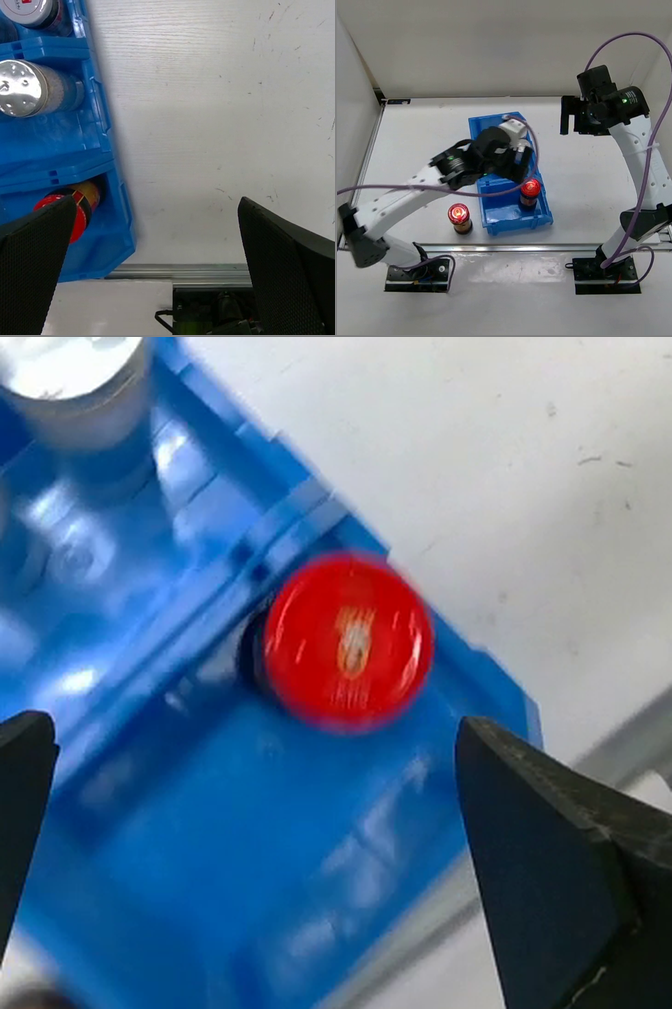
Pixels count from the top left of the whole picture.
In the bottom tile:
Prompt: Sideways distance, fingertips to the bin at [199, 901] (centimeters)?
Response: 3.8 centimeters to the left.

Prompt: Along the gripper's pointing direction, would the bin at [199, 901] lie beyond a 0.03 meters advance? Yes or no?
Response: Yes.

